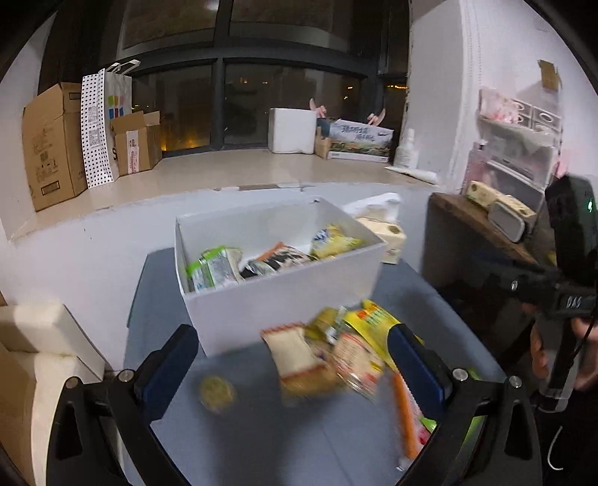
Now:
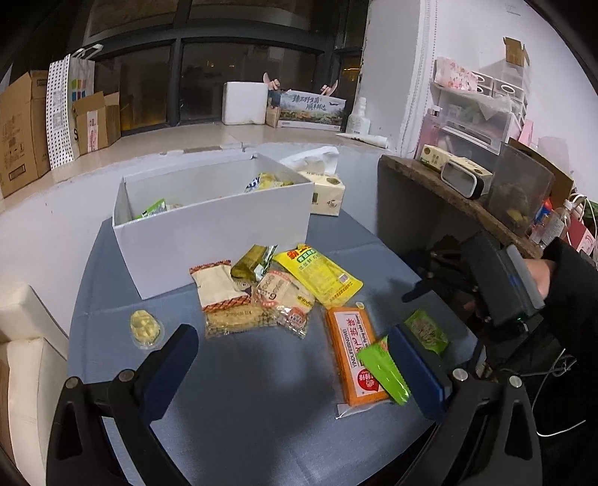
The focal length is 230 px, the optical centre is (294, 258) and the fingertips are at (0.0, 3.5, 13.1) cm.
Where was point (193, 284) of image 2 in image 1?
[263, 344]
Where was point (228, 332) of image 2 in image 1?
[304, 396]
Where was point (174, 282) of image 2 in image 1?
[242, 341]
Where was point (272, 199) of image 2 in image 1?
[348, 264]
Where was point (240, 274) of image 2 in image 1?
[312, 335]
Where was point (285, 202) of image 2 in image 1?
[359, 265]
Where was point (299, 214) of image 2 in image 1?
[368, 273]
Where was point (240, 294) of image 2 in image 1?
[316, 361]
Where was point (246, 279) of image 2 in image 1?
[319, 340]
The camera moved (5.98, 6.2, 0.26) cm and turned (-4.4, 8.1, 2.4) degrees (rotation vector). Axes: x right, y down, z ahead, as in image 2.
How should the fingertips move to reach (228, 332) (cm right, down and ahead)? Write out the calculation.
Match in image 1: (304, 396)
Lens distortion: too large to triangulate
Estimated depth ≈ 25.0 cm
Right of the camera ≈ -7.6 cm
Down from the camera ≈ 8.5 cm
From the fingertips = (right, down, depth) - fingertips = (-7.6, 8.5, 25.0) - (0.0, 3.5, 13.1) = (-7.6, 5.0, 11.9) cm
Would the fingertips close on that exact spot? no
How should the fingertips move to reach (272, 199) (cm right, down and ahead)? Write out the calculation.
Match in image 1: (348, 264)
Lens distortion: small
Without the rotation = (348, 264) rotated by (4.4, -8.1, -2.4) degrees = (314, 245)
Shift in y = 245 - 199 = 46 px
Pixels from centre = 245 - 258 = -13 px
Depth = (focal length · move down - pixels from centre · move ahead) / shift = (230 · 6.2 - (-13) · 0.26) / 46 = (1426 - (-3.38)) / 46 = 1429.38 / 46 = 31.1 cm
Right of the camera ≈ -3.1 cm
Down from the camera ≈ -8.3 cm
From the fingertips = (right, down, depth) - fingertips = (-3.1, -8.3, 31.1) - (0.0, 3.5, 13.1) = (-3.1, -11.8, 18.0) cm
Would the fingertips close on that exact spot? no
